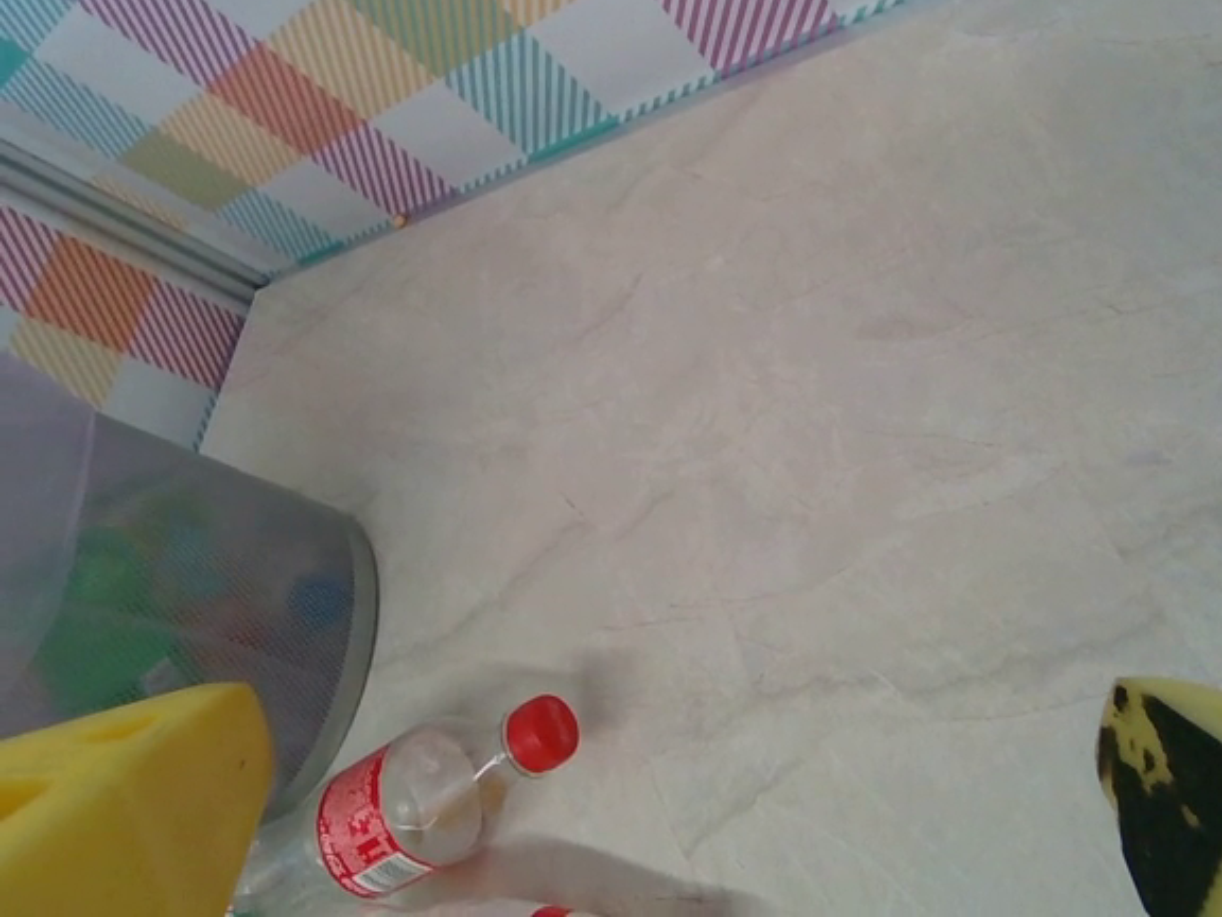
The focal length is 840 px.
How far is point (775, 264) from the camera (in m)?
0.427
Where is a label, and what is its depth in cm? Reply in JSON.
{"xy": [365, 858], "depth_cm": 36.7}
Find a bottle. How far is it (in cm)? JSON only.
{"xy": [412, 809], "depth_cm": 36.5}
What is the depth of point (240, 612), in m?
0.450
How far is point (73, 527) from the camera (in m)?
0.376
